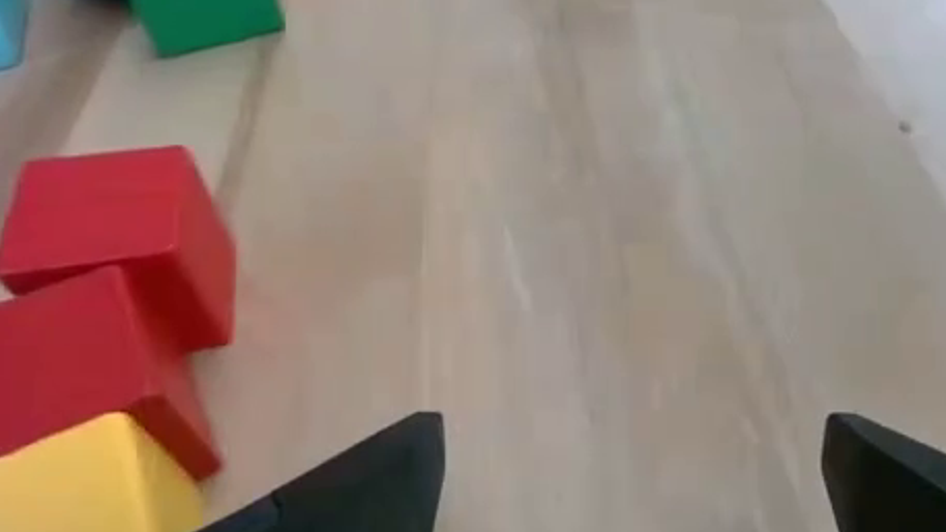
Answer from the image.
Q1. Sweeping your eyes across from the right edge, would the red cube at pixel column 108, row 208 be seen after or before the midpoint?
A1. after

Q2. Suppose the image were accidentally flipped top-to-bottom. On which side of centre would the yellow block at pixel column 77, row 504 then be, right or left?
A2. left

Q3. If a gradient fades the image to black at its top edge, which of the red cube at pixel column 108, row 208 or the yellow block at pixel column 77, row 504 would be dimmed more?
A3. the red cube

